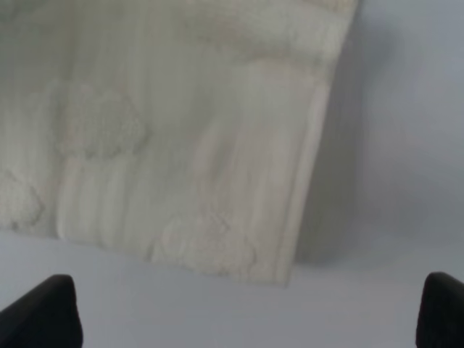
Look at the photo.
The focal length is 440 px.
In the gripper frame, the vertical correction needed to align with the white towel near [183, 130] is 2.4 cm up.
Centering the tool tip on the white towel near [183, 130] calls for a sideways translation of 2.4 cm left.
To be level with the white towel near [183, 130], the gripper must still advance 7.4 cm.
